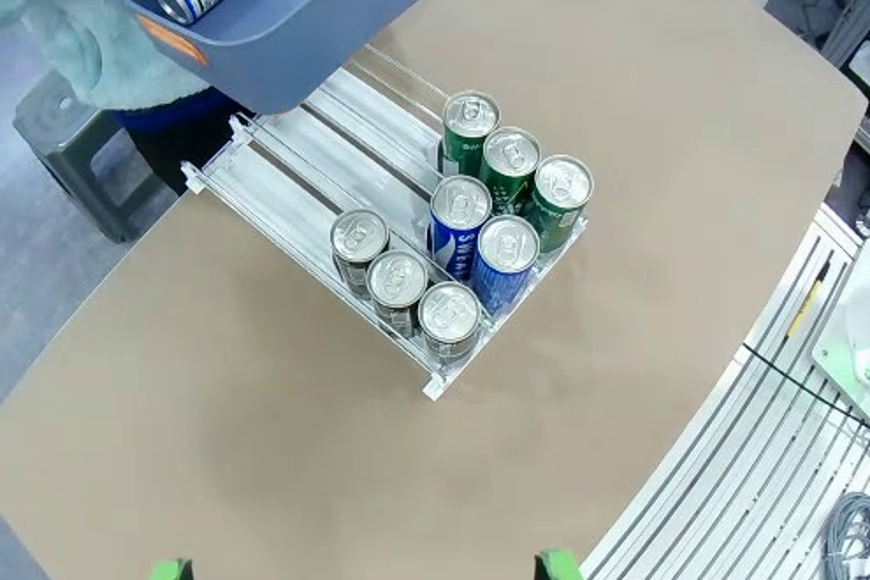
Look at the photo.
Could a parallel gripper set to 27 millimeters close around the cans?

Nope

